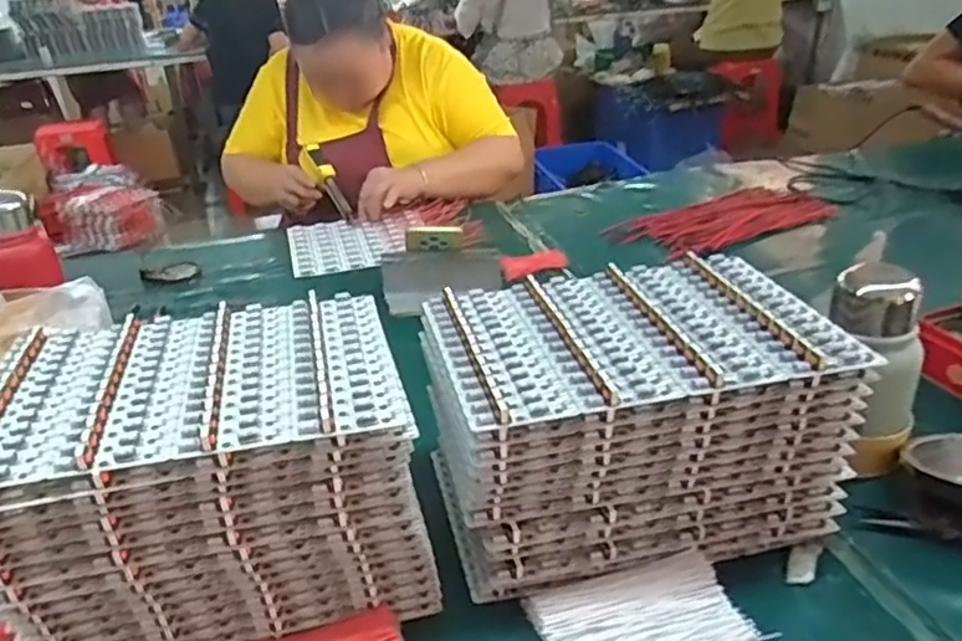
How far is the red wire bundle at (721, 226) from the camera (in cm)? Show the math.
Edges: (606, 234), (835, 208)
Actual size ≈ 37.9 cm
Size in the image = √((835 - 606)² + (234 - 208)²) = 230 px
Focal length ≈ 710 px
Depth = focal length · actual size / size in the image = 710 · 37.9 / 230 = 117.0 cm
